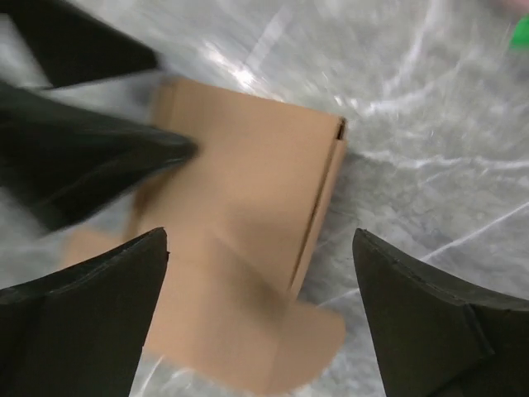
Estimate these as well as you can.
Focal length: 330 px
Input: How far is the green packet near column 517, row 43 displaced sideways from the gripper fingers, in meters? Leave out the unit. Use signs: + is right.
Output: +0.136
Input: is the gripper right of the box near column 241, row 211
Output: Yes.
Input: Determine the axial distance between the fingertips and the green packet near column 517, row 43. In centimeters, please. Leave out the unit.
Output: 9.3
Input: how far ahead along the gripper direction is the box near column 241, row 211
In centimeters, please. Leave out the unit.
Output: 3.0
